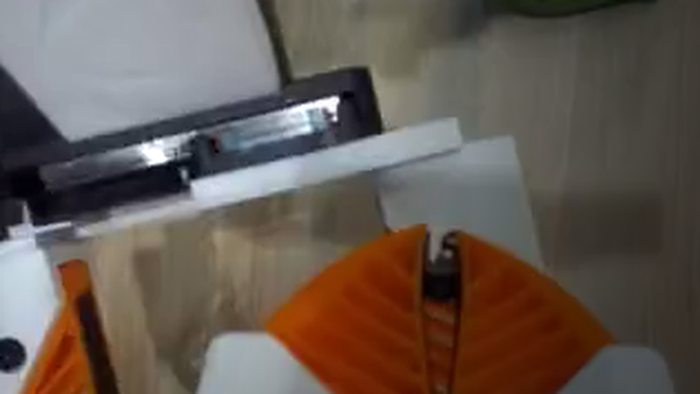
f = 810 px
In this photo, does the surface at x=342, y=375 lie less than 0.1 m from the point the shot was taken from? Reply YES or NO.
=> NO.
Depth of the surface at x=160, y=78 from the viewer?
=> ~0.200 m.
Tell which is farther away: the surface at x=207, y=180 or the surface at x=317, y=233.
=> The surface at x=317, y=233.
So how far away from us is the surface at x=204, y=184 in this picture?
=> ~0.218 m.
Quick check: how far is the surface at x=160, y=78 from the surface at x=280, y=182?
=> ~0.040 m.
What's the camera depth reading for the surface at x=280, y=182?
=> ~0.216 m.
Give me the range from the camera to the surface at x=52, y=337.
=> ~0.237 m.
